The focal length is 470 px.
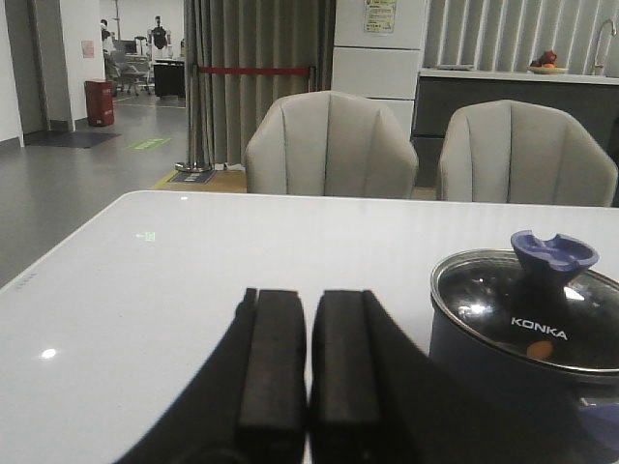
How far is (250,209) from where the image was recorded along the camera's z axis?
85.0 centimetres

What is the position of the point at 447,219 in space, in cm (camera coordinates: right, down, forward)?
(24.2, 1.7, 84.0)

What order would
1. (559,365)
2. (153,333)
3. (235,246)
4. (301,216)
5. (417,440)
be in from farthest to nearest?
1. (301,216)
2. (235,246)
3. (153,333)
4. (559,365)
5. (417,440)

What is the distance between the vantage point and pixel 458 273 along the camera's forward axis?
439 mm

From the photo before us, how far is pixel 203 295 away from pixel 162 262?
4.16 inches

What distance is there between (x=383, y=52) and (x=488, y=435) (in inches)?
131.79

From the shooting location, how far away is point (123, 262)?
60.8 centimetres

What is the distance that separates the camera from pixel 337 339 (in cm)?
9.7

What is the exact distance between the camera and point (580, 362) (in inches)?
11.94

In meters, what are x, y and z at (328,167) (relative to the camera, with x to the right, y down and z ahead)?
(0.054, -0.130, 1.435)

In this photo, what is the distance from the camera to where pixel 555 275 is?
343mm

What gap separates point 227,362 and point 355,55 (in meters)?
3.34

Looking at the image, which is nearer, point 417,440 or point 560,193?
point 417,440

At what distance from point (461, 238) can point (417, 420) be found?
72.6 centimetres

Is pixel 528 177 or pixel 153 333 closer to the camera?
pixel 153 333

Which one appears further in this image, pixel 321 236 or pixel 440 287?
pixel 321 236

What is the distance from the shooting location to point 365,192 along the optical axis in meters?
1.40

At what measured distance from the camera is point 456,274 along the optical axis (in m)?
0.44

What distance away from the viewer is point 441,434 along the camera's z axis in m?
0.07

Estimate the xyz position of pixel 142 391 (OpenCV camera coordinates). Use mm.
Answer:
(-139, 149, 396)

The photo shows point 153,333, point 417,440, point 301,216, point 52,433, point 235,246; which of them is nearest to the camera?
point 417,440

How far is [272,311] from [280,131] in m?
1.29

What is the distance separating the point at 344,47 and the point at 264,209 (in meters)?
2.62
